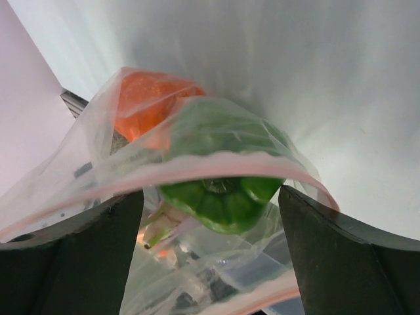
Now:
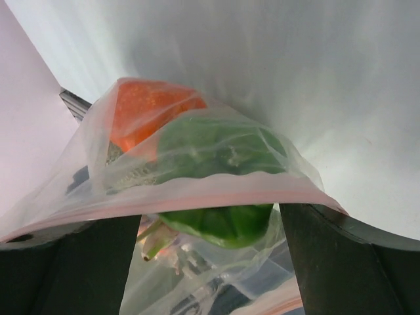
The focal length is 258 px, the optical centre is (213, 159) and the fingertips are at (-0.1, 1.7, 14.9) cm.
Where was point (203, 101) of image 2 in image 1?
[203, 91]
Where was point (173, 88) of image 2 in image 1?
[175, 79]
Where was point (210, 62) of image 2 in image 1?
[210, 56]
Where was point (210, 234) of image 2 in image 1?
[206, 217]
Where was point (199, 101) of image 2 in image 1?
[200, 90]
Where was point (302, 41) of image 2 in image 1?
[300, 35]
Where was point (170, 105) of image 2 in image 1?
[173, 93]
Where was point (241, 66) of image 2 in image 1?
[240, 60]
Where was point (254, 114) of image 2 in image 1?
[252, 107]
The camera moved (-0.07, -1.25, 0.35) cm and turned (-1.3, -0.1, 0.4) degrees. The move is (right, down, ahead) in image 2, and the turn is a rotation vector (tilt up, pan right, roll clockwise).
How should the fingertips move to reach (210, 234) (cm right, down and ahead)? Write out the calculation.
Same point in image 1: (206, 217)
Lens distortion: small
Corrected for the turn = (206, 217) rotated by (1.3, 0.1, -0.4) degrees = (207, 211)
Shift in y = 211 - 234 = -23 px
Pixels from centre = 211 - 159 = 52 px
Depth = (focal length · move down - pixels from centre · move ahead) / shift = (258 · (-1.25) - 52 · 0.35) / (-23) = (-322.5 - 18.2) / (-23) = -340.7 / (-23) = 14.8 cm
Right of the camera = (x - centre x) · depth / focal length = (210 - 213) · 14.8 / 258 = -0.2 cm
Down from the camera = (y - centre y) · depth / focal length = (234 - 159) · 14.8 / 258 = 4.3 cm
From the fingertips = (right, down, depth) - fingertips = (-0.2, 4.3, 14.8) - (-0.1, 1.7, 14.9) = (-0.1, 2.6, -0.1) cm
Would the fingertips close on that exact spot? maybe
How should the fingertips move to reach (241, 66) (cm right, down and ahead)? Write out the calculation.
Same point in image 1: (240, 60)
Lens distortion: small
Corrected for the turn = (240, 60) rotated by (1.3, 0.1, -0.4) degrees = (240, 53)
Shift in y = 53 - 66 = -13 px
Pixels from centre = 53 - 159 = -106 px
Depth = (focal length · move down - pixels from centre · move ahead) / shift = (258 · (-1.25) - (-106) · 0.35) / (-13) = (-322.5 - (-37.1)) / (-13) = -285.4 / (-13) = 22.0 cm
Right of the camera = (x - centre x) · depth / focal length = (241 - 213) · 22.0 / 258 = 2.4 cm
Down from the camera = (y - centre y) · depth / focal length = (66 - 159) · 22.0 / 258 = -7.9 cm
From the fingertips = (right, down, depth) - fingertips = (2.4, -7.9, 22.0) - (-0.1, 1.7, 14.9) = (2.5, -9.6, 7.1) cm
Would the fingertips close on that exact spot? no
